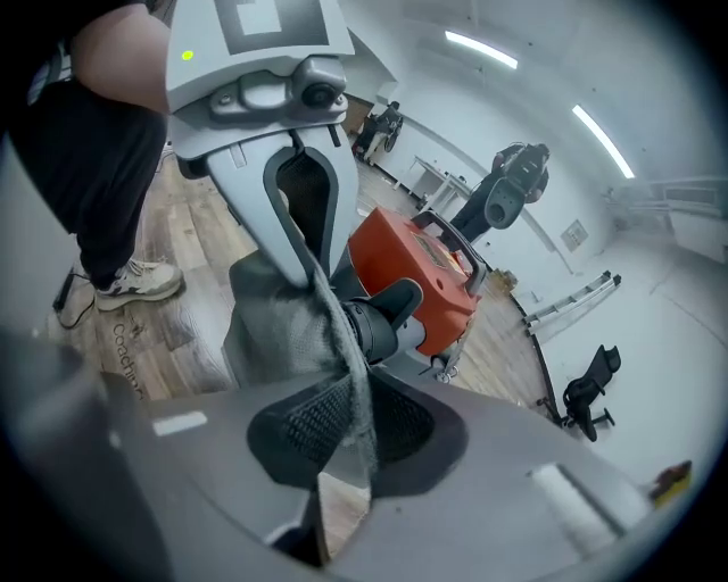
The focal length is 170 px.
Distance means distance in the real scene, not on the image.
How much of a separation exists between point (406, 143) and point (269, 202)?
173.37 inches

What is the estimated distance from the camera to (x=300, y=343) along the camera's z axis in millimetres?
105

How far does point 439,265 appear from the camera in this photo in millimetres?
205

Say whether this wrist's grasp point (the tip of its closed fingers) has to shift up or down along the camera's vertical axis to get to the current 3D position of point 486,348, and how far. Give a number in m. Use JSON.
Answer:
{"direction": "down", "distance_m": 0.450}

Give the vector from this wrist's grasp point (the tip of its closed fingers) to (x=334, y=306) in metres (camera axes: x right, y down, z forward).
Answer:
(-0.013, -0.040, 0.002)

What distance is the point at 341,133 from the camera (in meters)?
0.099

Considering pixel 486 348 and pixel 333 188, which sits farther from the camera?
pixel 486 348

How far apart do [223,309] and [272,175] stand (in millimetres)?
508

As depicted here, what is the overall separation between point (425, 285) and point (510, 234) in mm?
4296

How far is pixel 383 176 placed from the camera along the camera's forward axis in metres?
3.343

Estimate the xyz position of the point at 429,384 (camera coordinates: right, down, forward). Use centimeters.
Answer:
(3.3, 5.1, 7.9)

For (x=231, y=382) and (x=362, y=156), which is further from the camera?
(x=362, y=156)

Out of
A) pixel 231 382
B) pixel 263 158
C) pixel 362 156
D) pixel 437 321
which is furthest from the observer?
pixel 362 156

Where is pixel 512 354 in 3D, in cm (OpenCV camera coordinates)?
(159.4, 74.1, 145.9)

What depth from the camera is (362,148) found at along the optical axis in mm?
3198

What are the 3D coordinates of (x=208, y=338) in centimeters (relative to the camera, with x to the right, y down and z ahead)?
(-41.4, 13.8, 34.9)

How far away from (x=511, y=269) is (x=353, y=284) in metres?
4.477

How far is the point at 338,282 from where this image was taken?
8.77 inches

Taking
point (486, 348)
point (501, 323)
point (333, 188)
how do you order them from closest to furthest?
point (333, 188)
point (486, 348)
point (501, 323)

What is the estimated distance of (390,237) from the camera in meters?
0.180

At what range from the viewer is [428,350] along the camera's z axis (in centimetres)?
20.0

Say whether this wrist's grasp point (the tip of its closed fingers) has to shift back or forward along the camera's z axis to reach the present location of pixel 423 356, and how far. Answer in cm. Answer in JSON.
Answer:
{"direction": "forward", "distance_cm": 9.7}

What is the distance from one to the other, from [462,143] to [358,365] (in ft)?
14.354

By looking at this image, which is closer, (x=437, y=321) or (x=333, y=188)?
(x=333, y=188)

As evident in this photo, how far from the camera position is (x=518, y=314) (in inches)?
115.65

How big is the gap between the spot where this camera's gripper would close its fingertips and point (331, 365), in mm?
17

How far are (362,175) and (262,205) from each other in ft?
9.400
